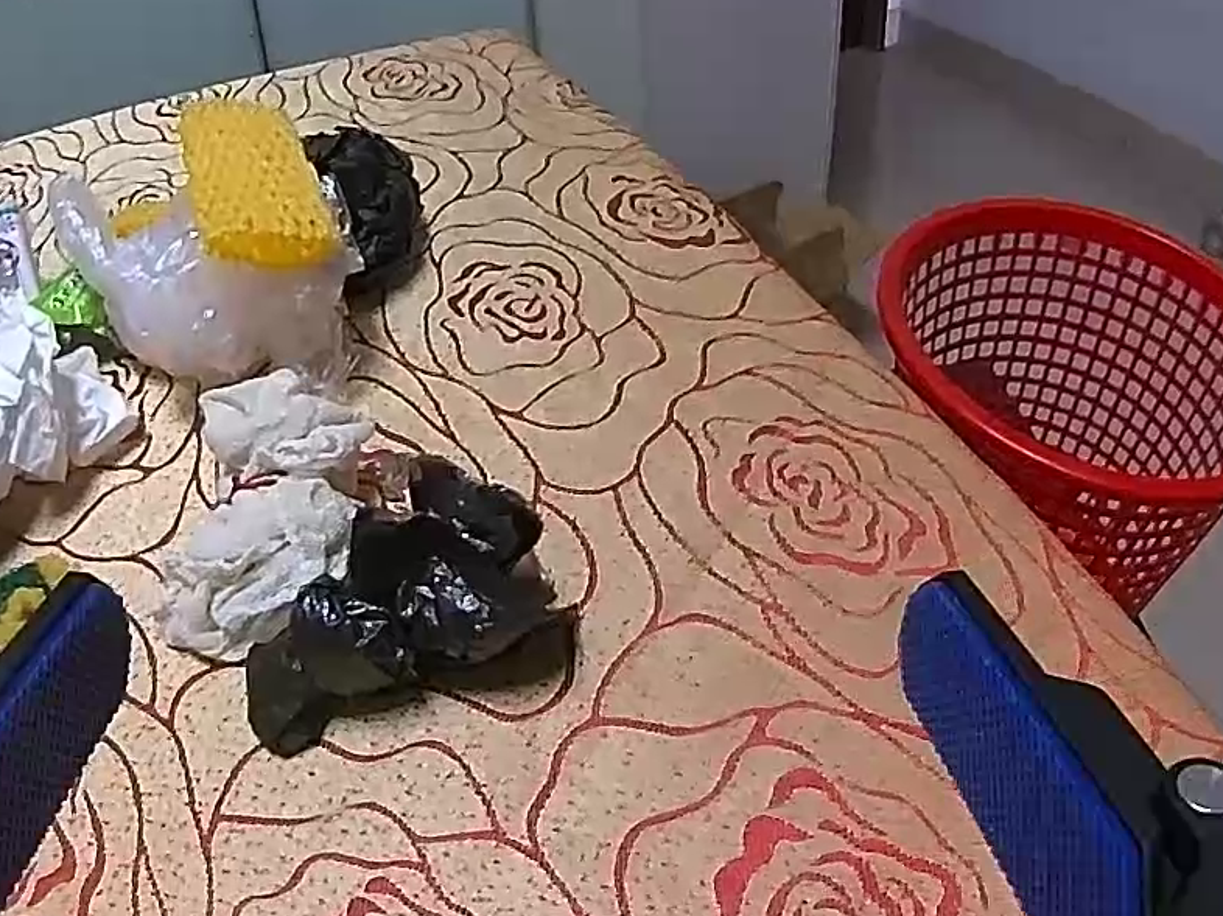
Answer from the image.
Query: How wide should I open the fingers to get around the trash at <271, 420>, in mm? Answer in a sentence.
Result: The trash at <271, 420> has a width of 53 millimetres.
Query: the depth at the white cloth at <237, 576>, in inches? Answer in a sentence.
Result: The white cloth at <237, 576> sits 9.9 inches from the camera.
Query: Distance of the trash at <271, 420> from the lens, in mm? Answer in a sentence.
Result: The depth of the trash at <271, 420> is 276 millimetres.
